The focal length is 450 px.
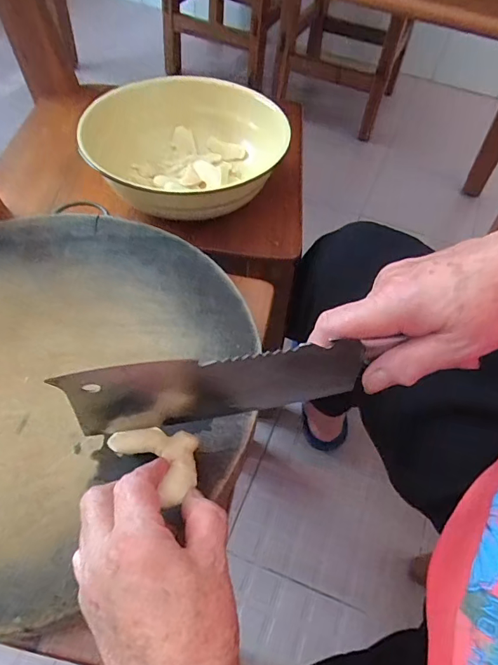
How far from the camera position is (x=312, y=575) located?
71.1 cm

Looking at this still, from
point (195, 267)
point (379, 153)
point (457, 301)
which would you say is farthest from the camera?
point (379, 153)

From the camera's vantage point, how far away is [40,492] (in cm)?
31.0

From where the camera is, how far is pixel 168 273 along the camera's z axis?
0.432 metres

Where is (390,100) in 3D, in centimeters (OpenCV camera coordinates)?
(55.2, -90.0, 173.9)

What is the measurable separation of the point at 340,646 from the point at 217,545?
54.7 cm

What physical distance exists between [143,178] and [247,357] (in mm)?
392

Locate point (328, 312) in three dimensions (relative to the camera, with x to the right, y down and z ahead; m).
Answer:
(0.048, -0.012, 0.267)

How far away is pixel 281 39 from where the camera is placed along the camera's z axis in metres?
1.379

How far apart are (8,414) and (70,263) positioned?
0.157 meters

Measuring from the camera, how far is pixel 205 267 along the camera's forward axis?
435 mm

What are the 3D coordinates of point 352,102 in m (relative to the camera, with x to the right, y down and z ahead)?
(0.356, -0.786, 1.530)

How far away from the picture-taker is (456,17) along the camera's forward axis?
51.0 cm

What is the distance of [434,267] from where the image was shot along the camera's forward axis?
24.4 cm

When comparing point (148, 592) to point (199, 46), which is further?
point (199, 46)

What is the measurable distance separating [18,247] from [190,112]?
11.92 inches

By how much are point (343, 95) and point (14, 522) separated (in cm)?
164.0

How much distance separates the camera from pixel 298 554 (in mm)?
730

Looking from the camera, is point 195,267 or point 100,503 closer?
point 100,503

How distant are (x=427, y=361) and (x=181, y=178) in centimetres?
40.8

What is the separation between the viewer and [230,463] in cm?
32.6

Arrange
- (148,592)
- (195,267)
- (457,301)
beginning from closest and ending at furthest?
(148,592), (457,301), (195,267)
